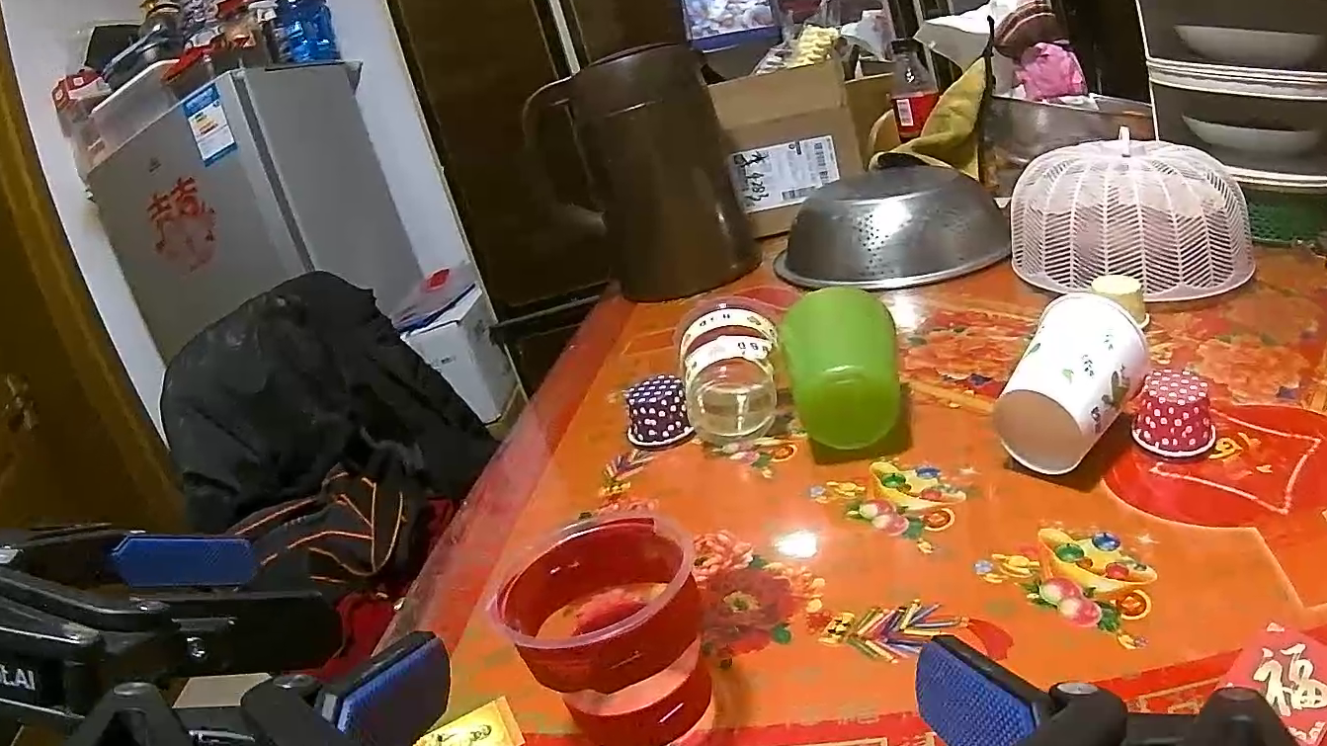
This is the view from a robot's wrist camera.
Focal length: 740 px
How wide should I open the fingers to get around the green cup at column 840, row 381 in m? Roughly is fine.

0.06

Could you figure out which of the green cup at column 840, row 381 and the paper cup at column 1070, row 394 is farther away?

green cup

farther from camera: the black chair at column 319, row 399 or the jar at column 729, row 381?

black chair

